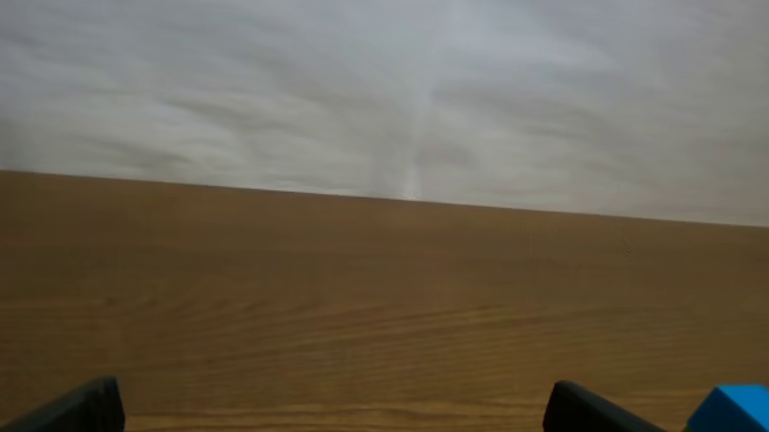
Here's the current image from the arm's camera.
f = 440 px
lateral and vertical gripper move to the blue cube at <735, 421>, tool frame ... right 0.191 m, down 0.096 m
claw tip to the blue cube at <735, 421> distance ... 0.233 m
